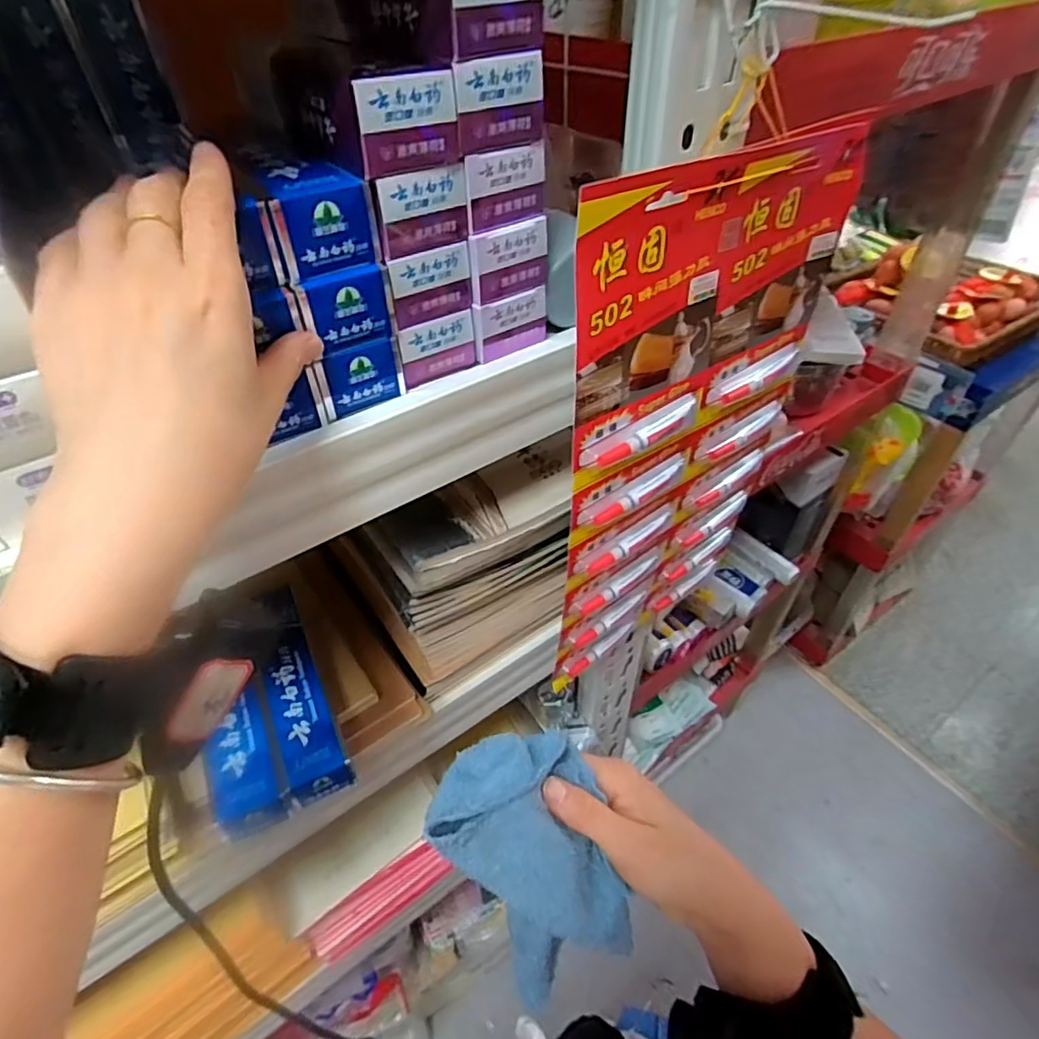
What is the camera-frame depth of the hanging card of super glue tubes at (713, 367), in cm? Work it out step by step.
Edges: (867, 115), (558, 686)
Physical size across the view: about 49.4 cm
Apparent size = sqrt((867 - 558)^2 + (686 - 115)^2) = 649 px
Focal length: about 590 px
Depth = focal length * physical size / apparent size = 590 * 49.4 / 649 = 44.9 cm
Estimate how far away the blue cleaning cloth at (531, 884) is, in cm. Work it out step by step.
Edges: (490, 736), (618, 954)
Physical size across the view: about 13.3 cm
Apparent size = sqrt((618 - 490)^2 + (954 - 736)^2) = 253 px
Depth = focal length * physical size / apparent size = 590 * 13.3 / 253 = 31.0 cm
